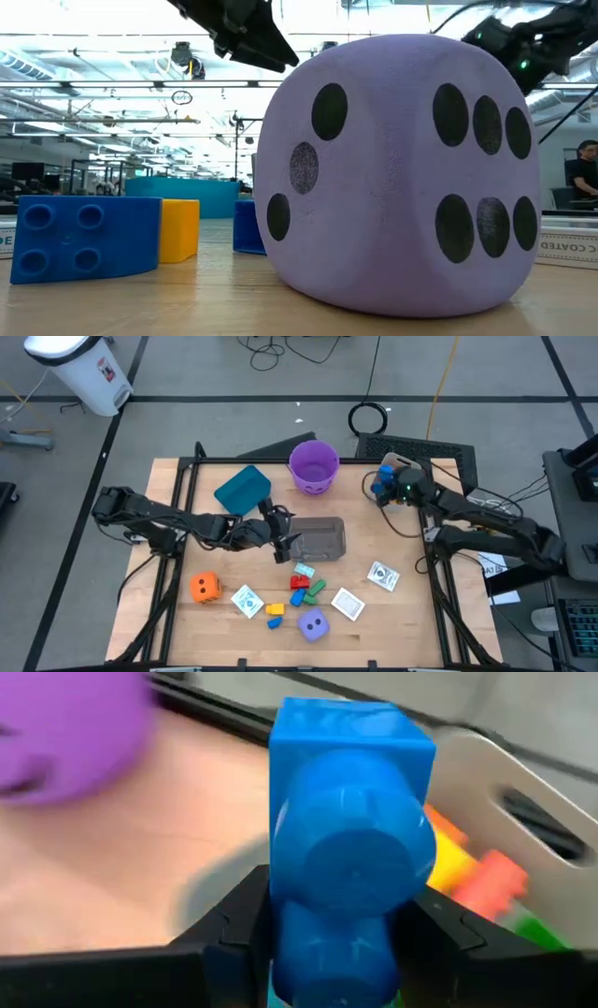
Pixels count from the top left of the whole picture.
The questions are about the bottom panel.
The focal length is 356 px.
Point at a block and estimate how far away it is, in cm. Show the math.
Position in the image: (350, 842)
Edges: (269, 856), (434, 856)
Apparent size = 434 − 269 = 165 px
Physical size ≈ 3.1 cm
Depth = focal length × physical size ÷ apparent size = 356 × 3.1 ÷ 165 = 6.7 cm
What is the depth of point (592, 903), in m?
0.178
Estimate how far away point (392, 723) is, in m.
0.082
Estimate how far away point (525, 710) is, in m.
1.550
